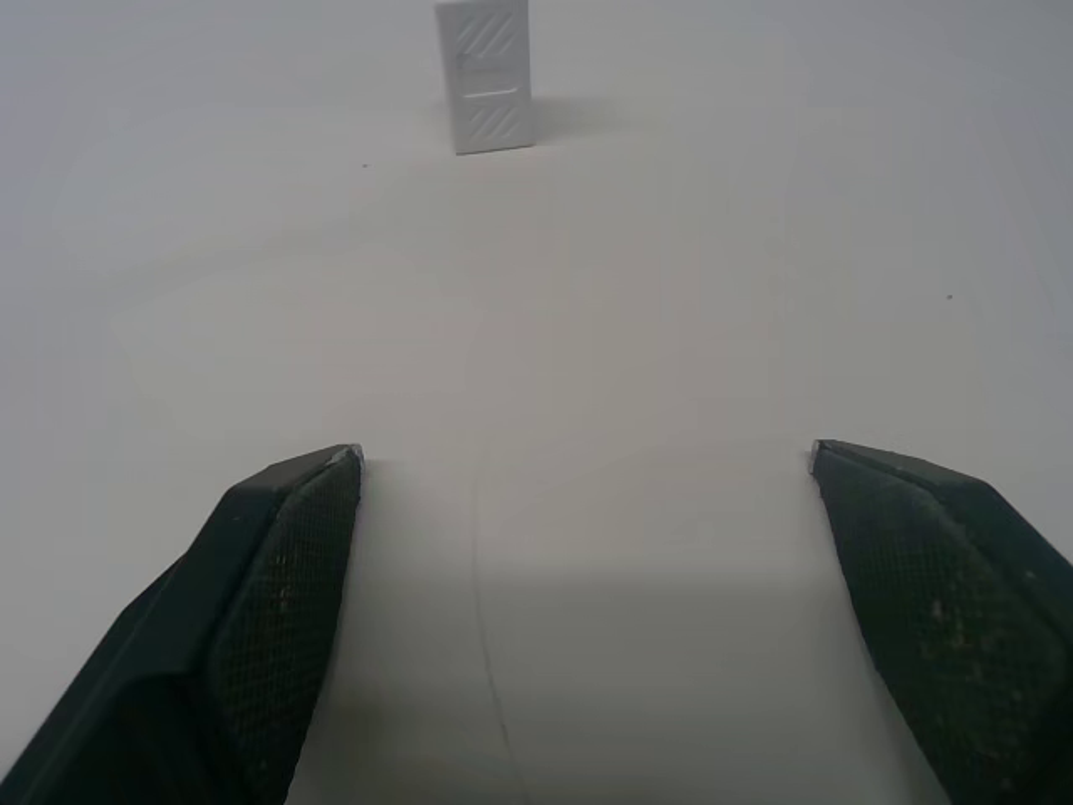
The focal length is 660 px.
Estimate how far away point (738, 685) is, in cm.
8.4
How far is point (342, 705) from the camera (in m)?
0.08
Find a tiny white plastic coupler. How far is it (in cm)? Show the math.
Position in the image: (483, 76)
Edges: (445, 79), (529, 72)
Apparent size = sqrt((529 - 445)^2 + (79 - 72)^2) = 84 px
Real size ≈ 1.9 cm
Distance from the camera = focal length * real size / apparent size = 660 * 1.9 / 84 = 14.9 cm
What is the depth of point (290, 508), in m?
0.07
